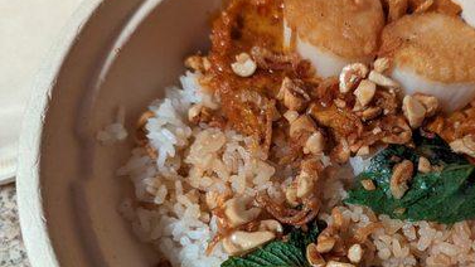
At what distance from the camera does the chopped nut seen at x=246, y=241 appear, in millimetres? That's 278 millimetres.
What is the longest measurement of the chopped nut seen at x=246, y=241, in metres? Around 0.016 metres long.
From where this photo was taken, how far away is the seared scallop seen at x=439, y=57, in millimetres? Maybe 292 millimetres.
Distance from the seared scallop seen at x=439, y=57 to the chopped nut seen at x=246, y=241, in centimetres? Roughly 8.5 centimetres in a straight line.
